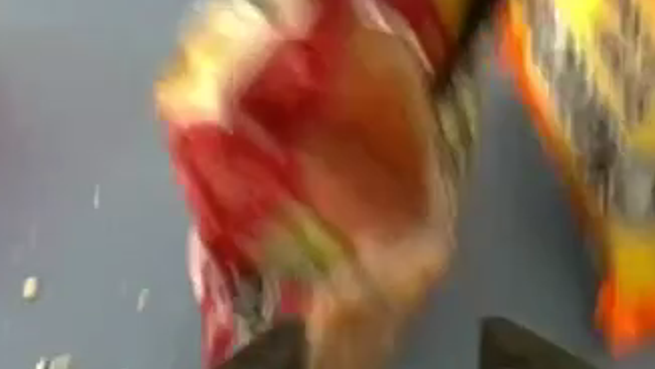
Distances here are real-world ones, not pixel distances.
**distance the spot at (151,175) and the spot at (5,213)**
The spot at (151,175) and the spot at (5,213) sit about 0.050 m from each other.

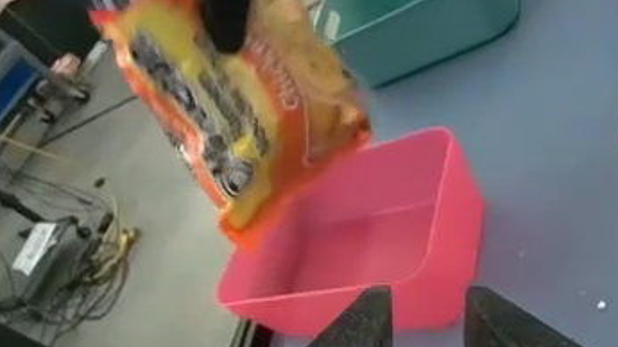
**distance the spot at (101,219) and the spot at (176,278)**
The spot at (101,219) and the spot at (176,278) sit about 1.007 m from each other.

